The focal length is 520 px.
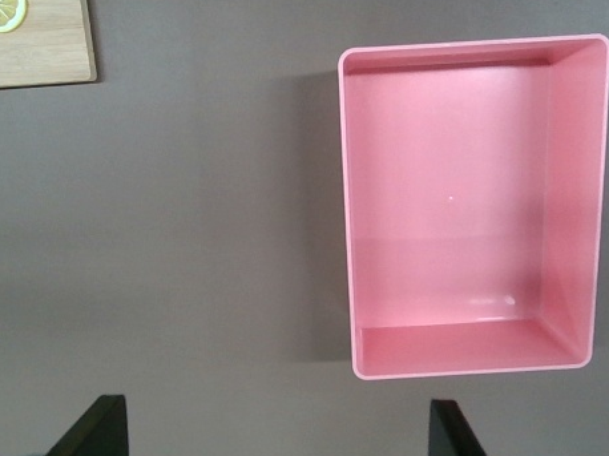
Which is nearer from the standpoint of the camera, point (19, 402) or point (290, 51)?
point (290, 51)

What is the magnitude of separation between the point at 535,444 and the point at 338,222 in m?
0.38

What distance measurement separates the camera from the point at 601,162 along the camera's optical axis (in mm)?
466

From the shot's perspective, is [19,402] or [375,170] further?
[19,402]

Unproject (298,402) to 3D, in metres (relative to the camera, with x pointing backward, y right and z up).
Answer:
(-0.639, -0.007, -0.216)

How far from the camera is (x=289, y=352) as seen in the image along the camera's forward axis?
0.62 m

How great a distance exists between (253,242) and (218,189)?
0.236 ft

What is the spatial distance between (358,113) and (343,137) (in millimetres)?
105

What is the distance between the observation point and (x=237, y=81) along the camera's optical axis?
21.73 inches

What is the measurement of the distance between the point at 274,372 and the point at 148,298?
17.6cm

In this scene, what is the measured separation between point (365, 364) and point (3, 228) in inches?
17.24

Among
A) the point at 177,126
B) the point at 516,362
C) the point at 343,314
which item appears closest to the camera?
the point at 516,362

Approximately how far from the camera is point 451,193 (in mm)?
572

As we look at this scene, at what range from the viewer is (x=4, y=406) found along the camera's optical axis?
65.1 centimetres

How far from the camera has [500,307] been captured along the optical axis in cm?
60.1

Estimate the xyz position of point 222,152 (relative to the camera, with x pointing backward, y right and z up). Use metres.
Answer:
(-0.570, -0.090, 0.084)

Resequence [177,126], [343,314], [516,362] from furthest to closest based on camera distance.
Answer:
[343,314] > [177,126] > [516,362]

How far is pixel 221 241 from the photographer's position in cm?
59.3

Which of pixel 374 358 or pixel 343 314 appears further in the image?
pixel 343 314

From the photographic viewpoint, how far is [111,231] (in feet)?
1.95

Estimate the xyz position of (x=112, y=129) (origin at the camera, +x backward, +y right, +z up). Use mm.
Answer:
(-567, -211, 108)

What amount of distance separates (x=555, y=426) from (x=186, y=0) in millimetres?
662

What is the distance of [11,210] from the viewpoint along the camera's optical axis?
59.1cm
